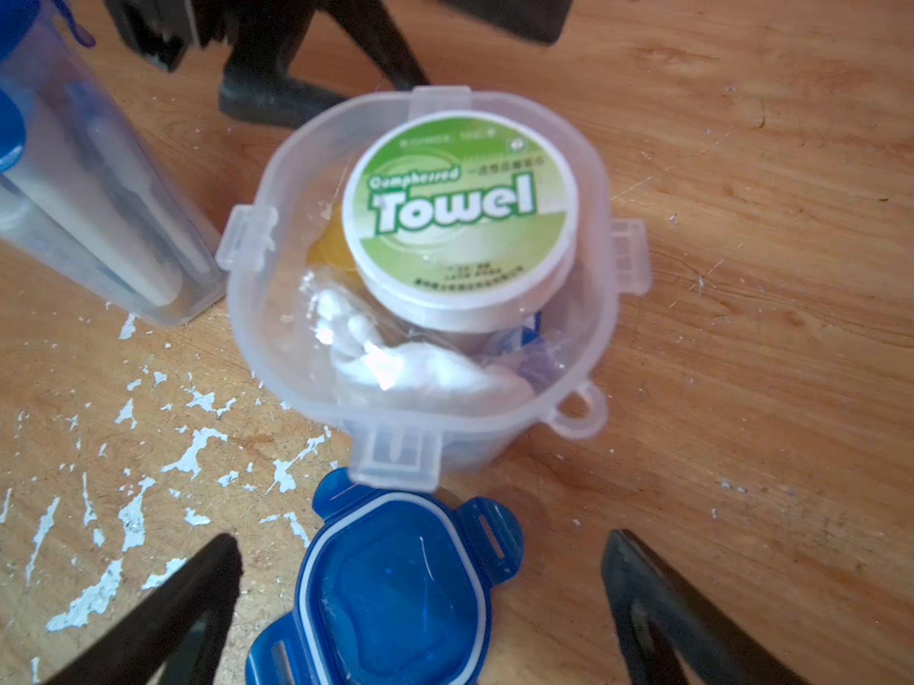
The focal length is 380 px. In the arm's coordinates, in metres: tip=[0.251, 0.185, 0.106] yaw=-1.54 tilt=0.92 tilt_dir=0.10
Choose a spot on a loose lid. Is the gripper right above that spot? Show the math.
Loose lid: pixel (392, 598)
Spot straight below the gripper: (442, 545)
Error right in the picture ≈ -0.021 m
Error up in the picture ≈ -0.019 m
Picture right, in the arm's axes = (cos(yaw), sin(yaw)) = (cos(-1.54), sin(-1.54)) = (0.031, -1.000)
Picture up, in the arm's axes = (-sin(yaw), cos(yaw)) = (1.000, 0.031)
Move = error right × picture right + error up × picture up = -0.021 × (0.031, -1.000) + (-0.019) × (1.000, 0.031) = (-0.020, 0.020) m
Goal = tip + move = (0.251, 0.185) + (-0.020, 0.020) = (0.231, 0.205) m
Distance to move = √((-0.020)² + 0.020²) = 0.028 m
Lined up (within 0.02 m)? 0.028 ≥ 0.02, so no
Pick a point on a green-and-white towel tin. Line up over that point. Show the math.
Green-and-white towel tin: pixel (461, 218)
Spot straight below the gripper: (442, 545)
Error right in the picture ≈ 0.011 m
Error up in the picture ≈ 0.067 m
Picture right, in the arm's axes = (cos(yaw), sin(yaw)) = (cos(-1.54), sin(-1.54)) = (0.031, -1.000)
Picture up, in the arm's axes = (-sin(yaw), cos(yaw)) = (1.000, 0.031)
Move = error right × picture right + error up × picture up = 0.011 × (0.031, -1.000) + 0.067 × (1.000, 0.031) = (0.067, -0.009) m
Goal = tip + move = (0.251, 0.185) + (0.067, -0.009) = (0.318, 0.176) m
Distance to move = √(0.067² + (-0.009)²) = 0.068 m
Lined up before the move (within 0.02 m)? 0.068 ≥ 0.02, so no
